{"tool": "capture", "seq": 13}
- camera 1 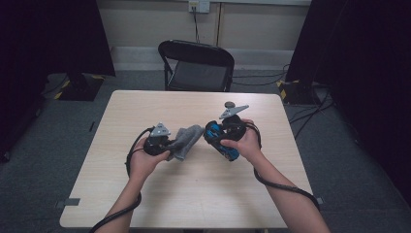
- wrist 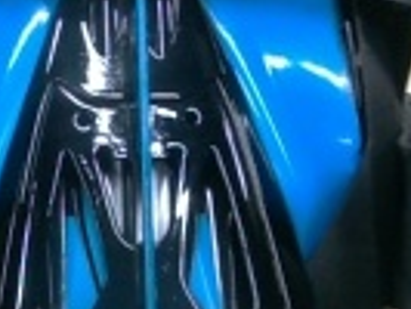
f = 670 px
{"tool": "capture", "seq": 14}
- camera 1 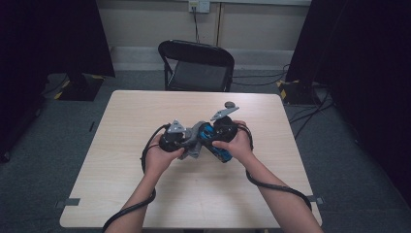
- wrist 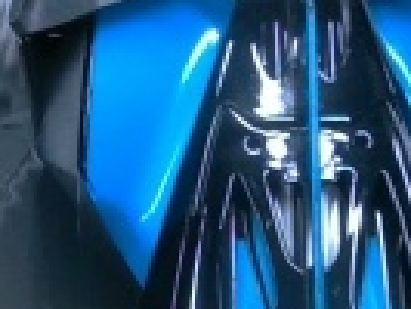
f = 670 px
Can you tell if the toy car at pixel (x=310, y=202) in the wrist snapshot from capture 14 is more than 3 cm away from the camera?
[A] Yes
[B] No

A

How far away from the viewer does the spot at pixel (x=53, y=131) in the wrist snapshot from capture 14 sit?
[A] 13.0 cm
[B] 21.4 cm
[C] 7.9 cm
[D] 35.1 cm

C

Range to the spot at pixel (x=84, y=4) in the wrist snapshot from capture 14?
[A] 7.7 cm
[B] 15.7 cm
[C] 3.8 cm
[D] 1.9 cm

A

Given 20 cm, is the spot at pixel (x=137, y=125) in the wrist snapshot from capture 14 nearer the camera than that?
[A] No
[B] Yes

B

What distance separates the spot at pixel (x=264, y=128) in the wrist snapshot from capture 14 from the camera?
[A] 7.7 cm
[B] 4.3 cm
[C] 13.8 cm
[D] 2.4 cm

A

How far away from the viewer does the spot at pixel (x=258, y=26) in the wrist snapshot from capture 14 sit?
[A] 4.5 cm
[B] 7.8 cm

B

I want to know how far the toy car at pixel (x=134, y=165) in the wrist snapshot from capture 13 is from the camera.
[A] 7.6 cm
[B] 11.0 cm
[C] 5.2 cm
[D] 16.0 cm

A

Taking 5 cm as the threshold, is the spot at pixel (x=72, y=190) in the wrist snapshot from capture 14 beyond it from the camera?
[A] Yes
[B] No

A

